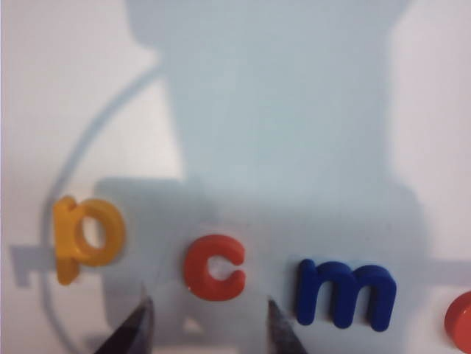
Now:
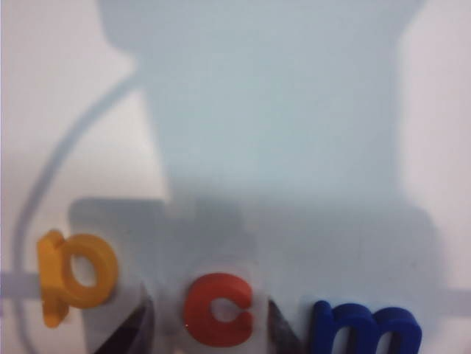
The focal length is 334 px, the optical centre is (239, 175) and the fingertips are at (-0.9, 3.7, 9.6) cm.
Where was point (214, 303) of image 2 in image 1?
[210, 261]
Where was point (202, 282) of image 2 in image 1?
[200, 242]
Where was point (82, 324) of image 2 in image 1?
[91, 281]
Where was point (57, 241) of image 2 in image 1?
[71, 205]
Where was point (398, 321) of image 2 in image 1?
[375, 277]
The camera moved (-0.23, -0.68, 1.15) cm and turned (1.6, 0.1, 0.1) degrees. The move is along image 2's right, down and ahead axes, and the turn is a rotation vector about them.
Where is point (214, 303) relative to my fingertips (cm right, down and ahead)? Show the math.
In image 1: (210, 261)
Lens distortion: small
Without the rotation = (210, 261) rotated by (-1.6, -0.1, -0.1) degrees = (209, 271)
Shift in y = 271 − 303 = -32 px
Pixels from centre = 271 − 175 = 96 px
Depth = (focal length × move down − pixels from centre × move ahead) / shift = (334 × (-0.68) − 96 × 1.15) / (-32) = (-227.12 − 110.4) / (-32) = -337.52 / (-32) = 10.5 cm
Right of the camera = (x − centre x) × depth / focal length = (214 − 239) × 10.5 / 334 = -0.8 cm
Down from the camera = (y − centre y) × depth / focal length = (303 − 175) × 10.5 / 334 = 4.0 cm
From the fingertips = (right, down, depth) − fingertips = (-0.8, 4.0, 10.5) − (-0.9, 3.7, 9.6) = (0.1, 0.3, 0.9) cm
Between the fingers? maybe
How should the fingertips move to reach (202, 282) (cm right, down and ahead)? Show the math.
In image 1: (200, 242)
Lens distortion: small
Without the rotation = (200, 242) rotated by (-1.6, -0.1, -0.1) degrees = (199, 252)
Shift in y = 252 − 282 = -30 px
Pixels from centre = 252 − 175 = 77 px
Depth = (focal length × move down − pixels from centre × move ahead) / shift = (334 × (-0.68) − 77 × 1.15) / (-30) = (-227.12 − 88.55) / (-30) = -315.67 / (-30) = 10.5 cm
Right of the camera = (x − centre x) × depth / focal length = (202 − 239) × 10.5 / 334 = -1.2 cm
Down from the camera = (y − centre y) × depth / focal length = (282 − 175) × 10.5 / 334 = 3.4 cm
From the fingertips = (right, down, depth) − fingertips = (-1.2, 3.4, 10.5) − (-0.9, 3.7, 9.6) = (-0.3, -0.3, 0.9) cm
Between the fingers? maybe
